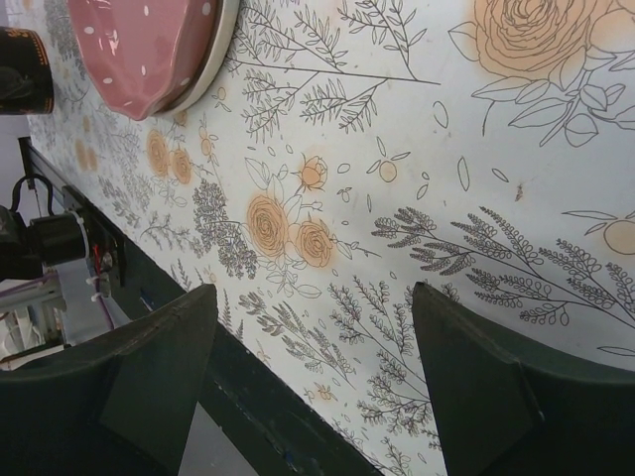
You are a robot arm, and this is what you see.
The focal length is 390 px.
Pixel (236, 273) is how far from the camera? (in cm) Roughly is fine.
About 28cm
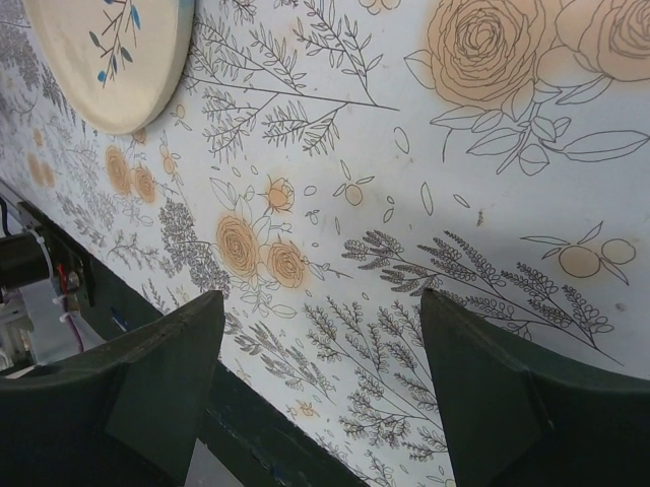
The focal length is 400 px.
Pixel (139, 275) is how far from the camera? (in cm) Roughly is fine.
About 35cm
